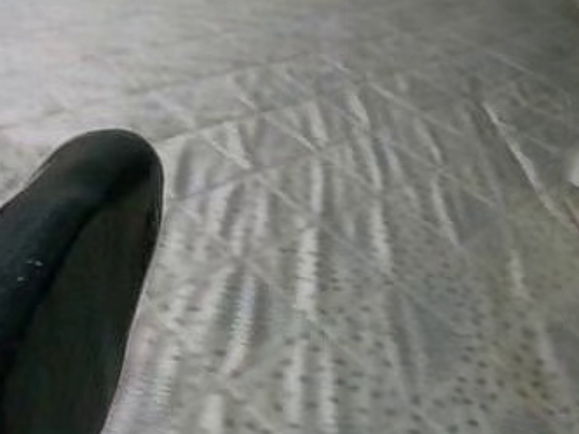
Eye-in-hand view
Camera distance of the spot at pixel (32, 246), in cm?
Its depth is about 7.2 cm.
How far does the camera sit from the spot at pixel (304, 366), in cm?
Around 56.4 cm.
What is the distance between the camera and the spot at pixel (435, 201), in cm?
Roughly 76.4 cm.
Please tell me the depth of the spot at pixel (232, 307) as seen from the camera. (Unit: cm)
Close to 60.1 cm.
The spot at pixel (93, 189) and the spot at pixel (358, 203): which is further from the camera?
My answer is the spot at pixel (358, 203).
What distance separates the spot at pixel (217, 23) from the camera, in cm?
Depth: 101.7 cm.
